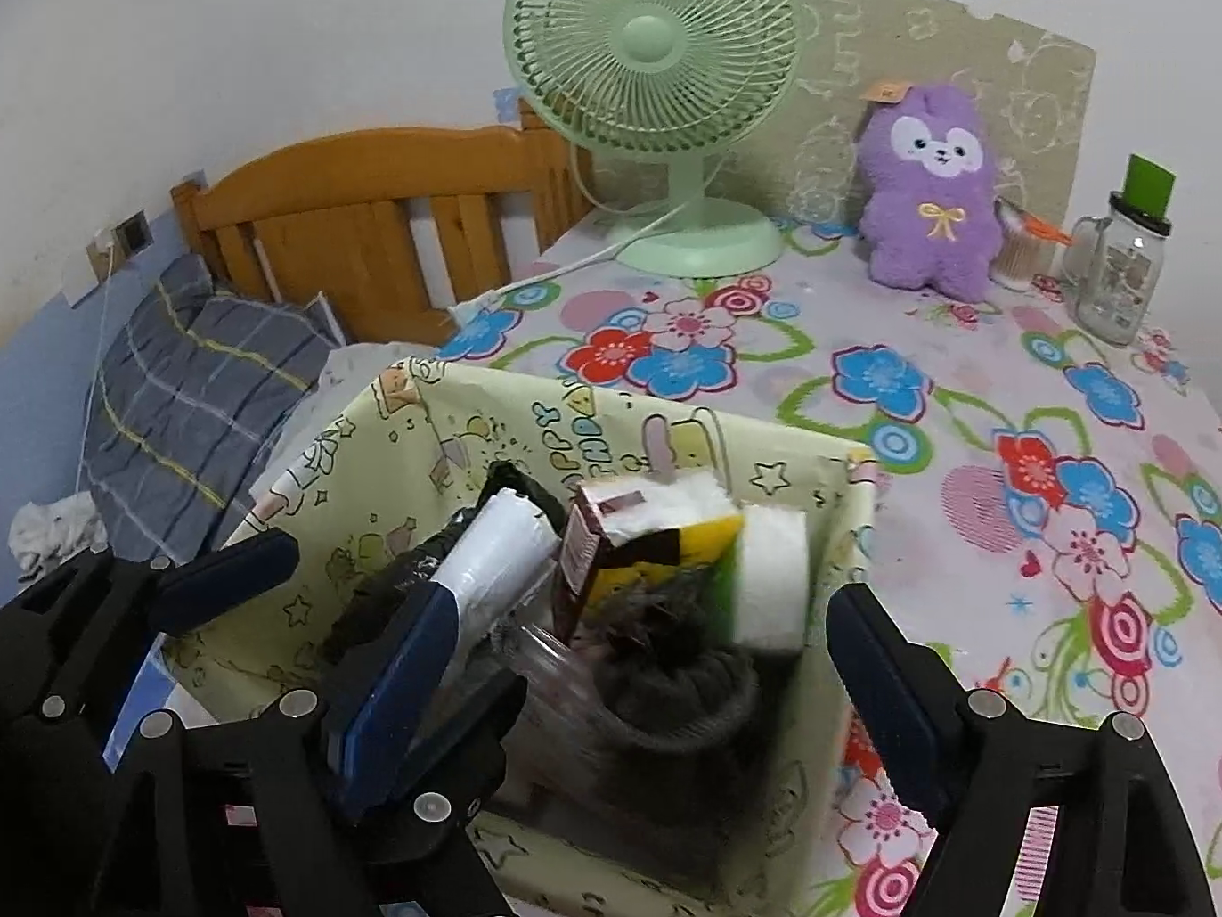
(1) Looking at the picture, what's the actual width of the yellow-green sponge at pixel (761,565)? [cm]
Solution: 2.8 cm
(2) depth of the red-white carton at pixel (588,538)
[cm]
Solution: 15.5 cm
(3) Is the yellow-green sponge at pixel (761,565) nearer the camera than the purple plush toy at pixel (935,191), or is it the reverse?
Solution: the yellow-green sponge
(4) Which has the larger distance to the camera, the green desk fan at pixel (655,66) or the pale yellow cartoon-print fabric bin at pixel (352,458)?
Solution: the green desk fan
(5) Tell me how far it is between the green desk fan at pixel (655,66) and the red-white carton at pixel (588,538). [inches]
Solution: 12.8 in
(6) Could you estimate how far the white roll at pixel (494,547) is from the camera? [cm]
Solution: 16.6 cm
